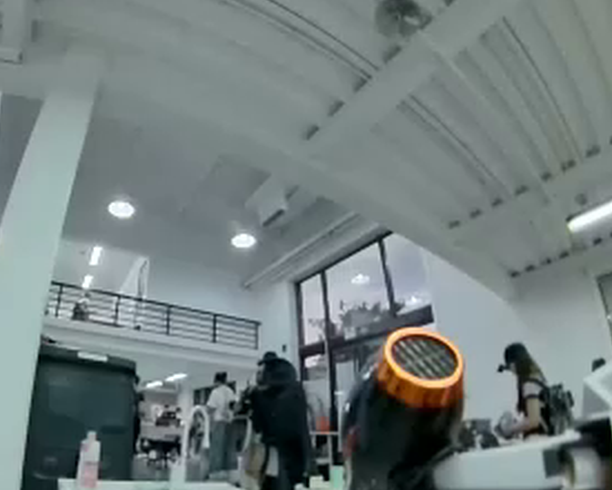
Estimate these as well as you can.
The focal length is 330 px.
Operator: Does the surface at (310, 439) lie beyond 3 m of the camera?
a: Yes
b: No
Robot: b
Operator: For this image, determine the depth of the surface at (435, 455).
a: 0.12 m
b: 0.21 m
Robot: b
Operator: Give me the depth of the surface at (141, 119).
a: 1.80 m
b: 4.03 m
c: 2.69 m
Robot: a
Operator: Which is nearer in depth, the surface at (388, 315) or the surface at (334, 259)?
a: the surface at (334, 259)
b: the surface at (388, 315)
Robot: b
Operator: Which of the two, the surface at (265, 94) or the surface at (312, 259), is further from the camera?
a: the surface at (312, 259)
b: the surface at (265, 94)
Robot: a
